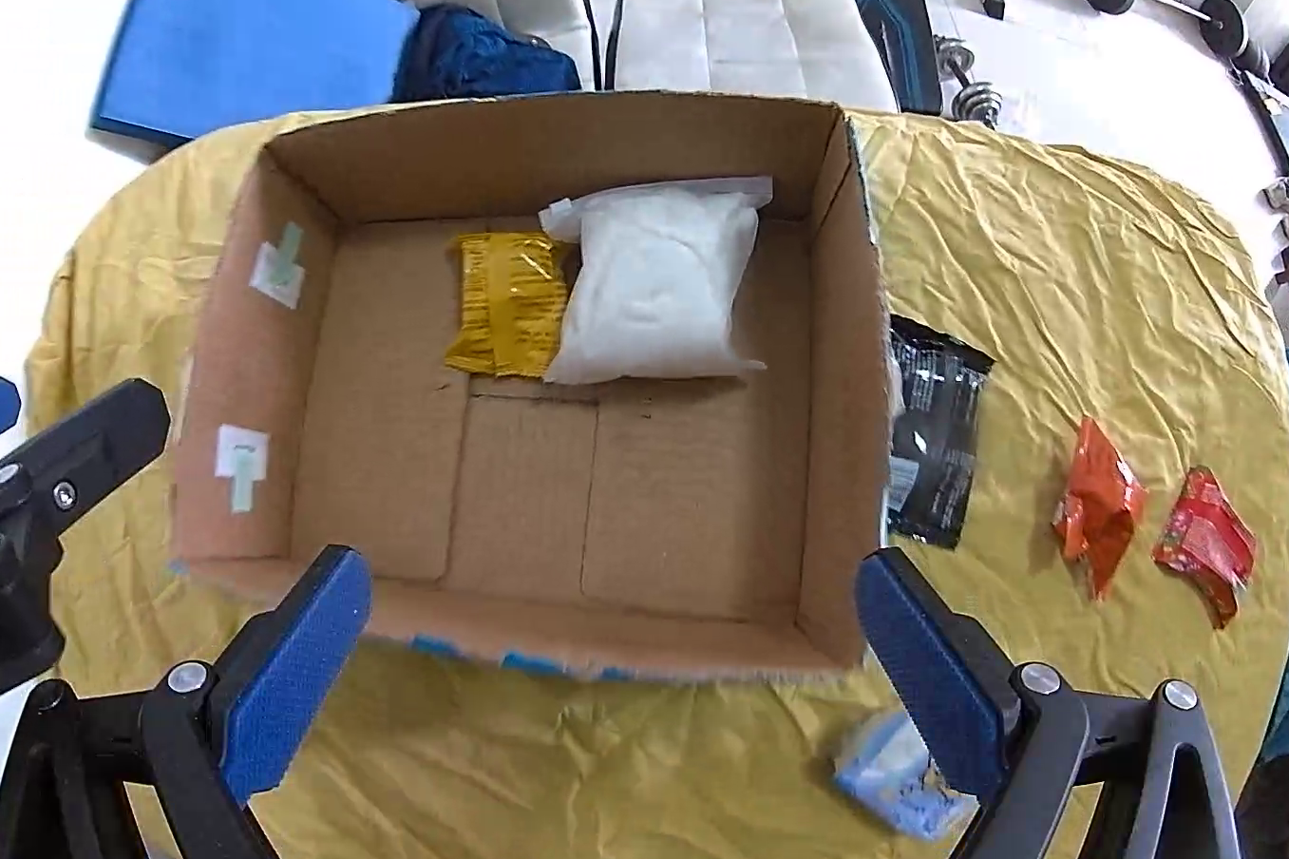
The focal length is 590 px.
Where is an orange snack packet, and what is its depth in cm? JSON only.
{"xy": [1098, 505], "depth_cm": 24.0}
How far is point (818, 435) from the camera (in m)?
0.285
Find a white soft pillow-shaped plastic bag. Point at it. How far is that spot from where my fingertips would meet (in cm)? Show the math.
Where the fingertips would meet: pixel (613, 546), depth ≈ 12.9 cm
White soft pillow-shaped plastic bag: pixel (659, 300), depth ≈ 27.1 cm
Ahead = object depth - fingertip depth = 27.1 - 12.9 = 14.2 cm
Right of the fingertips ≈ 2.3 cm
Down from the fingertips ≈ -7.6 cm
Total distance = √(ahead² + right² + down²) = √(14.2² + 2.3² + (-7.6)²) = 16.3 cm
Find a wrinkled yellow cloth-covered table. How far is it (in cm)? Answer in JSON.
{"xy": [1044, 234], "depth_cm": 30.8}
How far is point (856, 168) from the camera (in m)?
0.225
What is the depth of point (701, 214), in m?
0.280
